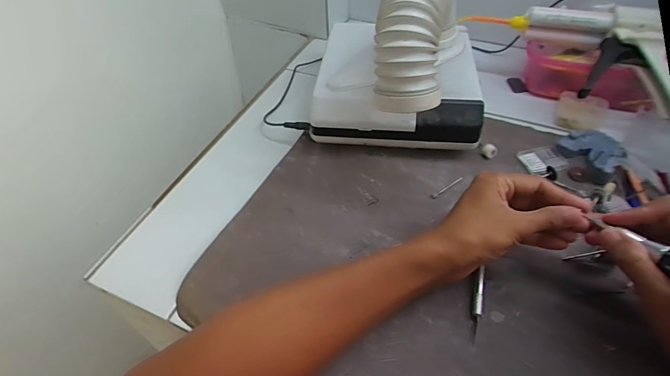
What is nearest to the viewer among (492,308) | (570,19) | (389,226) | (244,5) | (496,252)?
(496,252)

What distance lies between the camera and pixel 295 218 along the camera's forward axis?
0.409 meters

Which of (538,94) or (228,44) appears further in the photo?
(228,44)

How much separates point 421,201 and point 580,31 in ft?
1.026

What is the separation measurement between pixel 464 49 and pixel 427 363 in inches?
14.76

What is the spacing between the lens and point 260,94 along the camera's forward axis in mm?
571

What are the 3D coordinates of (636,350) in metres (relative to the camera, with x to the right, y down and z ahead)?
(0.243, 0.131, 0.312)

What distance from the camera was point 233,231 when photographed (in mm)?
402

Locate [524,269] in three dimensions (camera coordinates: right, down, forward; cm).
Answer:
(17.8, 7.7, 36.5)

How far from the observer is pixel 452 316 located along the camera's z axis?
34.0 cm

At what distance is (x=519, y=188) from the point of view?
13.79 inches

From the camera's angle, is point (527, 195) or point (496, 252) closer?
point (496, 252)

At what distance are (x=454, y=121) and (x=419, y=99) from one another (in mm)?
103

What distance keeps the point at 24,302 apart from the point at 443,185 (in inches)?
22.77

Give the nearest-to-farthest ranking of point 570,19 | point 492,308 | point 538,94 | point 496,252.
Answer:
1. point 496,252
2. point 492,308
3. point 570,19
4. point 538,94

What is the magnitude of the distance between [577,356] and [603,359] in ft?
0.065

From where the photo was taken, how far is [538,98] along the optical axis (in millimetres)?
518

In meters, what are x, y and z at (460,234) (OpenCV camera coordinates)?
(0.100, 0.037, 0.307)

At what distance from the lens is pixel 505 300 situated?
1.138ft

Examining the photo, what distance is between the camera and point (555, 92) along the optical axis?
560 mm

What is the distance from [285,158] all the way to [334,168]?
0.200 ft

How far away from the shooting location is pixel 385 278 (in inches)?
12.19

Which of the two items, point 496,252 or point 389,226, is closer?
point 496,252
